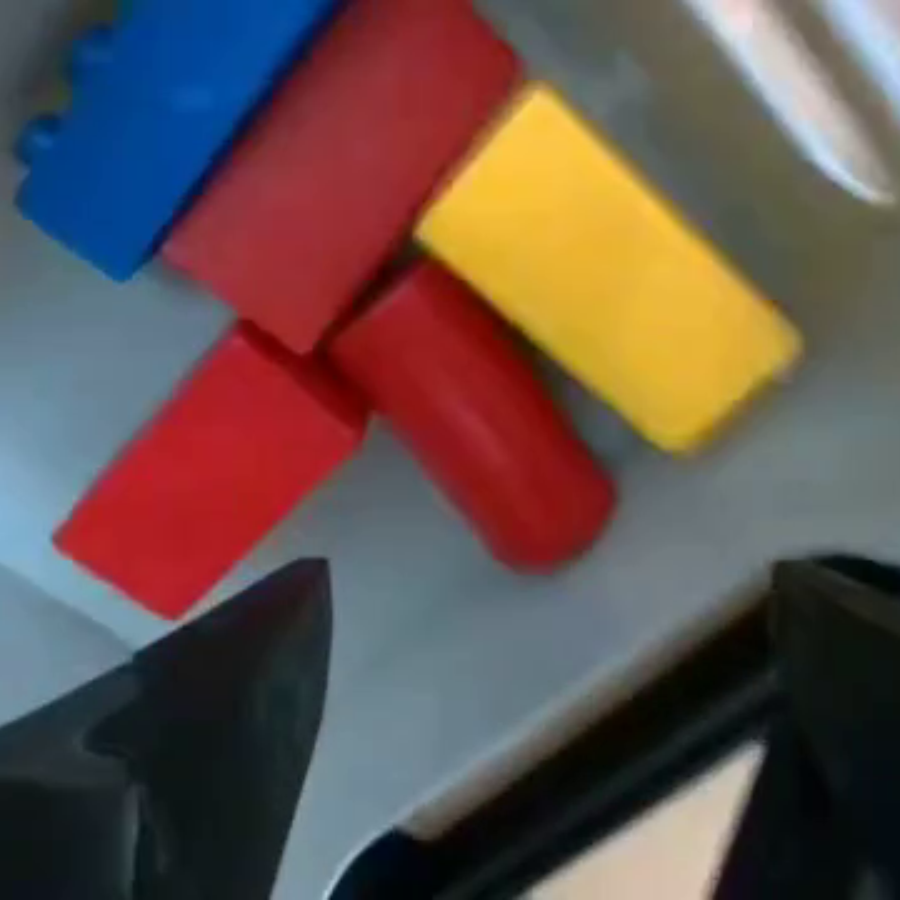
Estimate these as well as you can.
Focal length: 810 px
For a viewer looking at a mirror reflection of this photo, which item sits on the right-hand side, the yellow block at (548,223) or the blue block at (181,71)?
the blue block
If you traced a finger across the picture starting from its right side, would it hit the blue block at (181,71) after the yellow block at (548,223)?
yes
